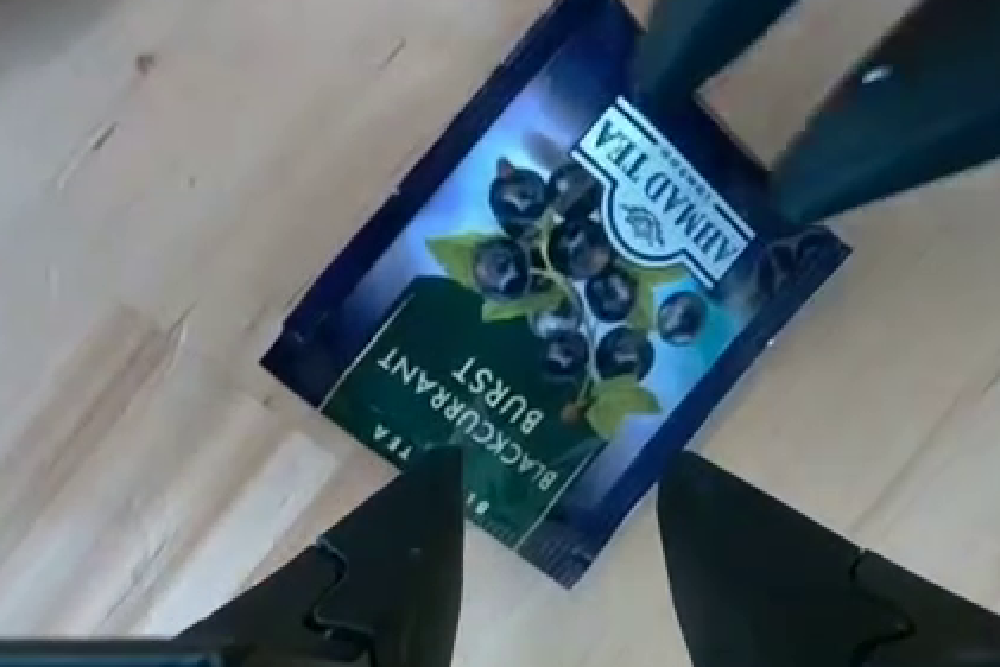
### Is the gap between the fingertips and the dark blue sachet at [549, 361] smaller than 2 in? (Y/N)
Y

